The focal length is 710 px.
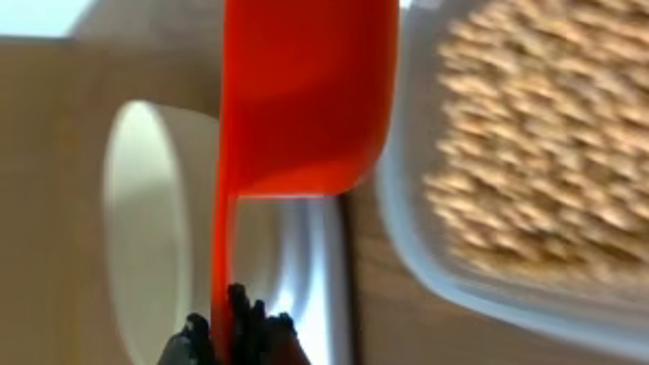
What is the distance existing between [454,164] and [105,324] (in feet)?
2.615

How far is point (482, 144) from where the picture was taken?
0.812ft

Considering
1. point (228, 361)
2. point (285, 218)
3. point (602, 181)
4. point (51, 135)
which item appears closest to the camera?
point (228, 361)

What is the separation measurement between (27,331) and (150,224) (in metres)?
0.740

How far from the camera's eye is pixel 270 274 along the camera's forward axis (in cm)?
40.6

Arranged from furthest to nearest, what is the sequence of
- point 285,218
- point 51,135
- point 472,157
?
point 51,135
point 285,218
point 472,157

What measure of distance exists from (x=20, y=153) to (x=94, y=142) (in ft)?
0.741

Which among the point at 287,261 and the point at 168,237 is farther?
the point at 168,237

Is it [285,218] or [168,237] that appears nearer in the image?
[285,218]

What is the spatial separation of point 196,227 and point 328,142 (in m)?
0.267

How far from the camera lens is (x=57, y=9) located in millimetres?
974

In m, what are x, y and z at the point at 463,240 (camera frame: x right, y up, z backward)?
(0.045, -0.019, -0.247)

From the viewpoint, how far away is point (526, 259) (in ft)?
0.748

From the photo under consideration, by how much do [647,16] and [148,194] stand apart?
0.373m

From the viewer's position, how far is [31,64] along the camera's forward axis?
1.121 m

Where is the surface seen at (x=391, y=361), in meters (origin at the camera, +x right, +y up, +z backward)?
(0.034, -0.094, -0.390)

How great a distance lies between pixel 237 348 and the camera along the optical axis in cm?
8.7

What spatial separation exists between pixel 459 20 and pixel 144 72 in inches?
21.85

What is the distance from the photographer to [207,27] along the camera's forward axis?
592mm

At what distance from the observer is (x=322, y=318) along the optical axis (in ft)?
1.336

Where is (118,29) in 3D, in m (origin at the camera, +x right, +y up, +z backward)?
(-0.256, 0.190, -0.840)

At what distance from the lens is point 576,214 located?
0.220m

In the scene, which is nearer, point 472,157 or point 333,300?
point 472,157
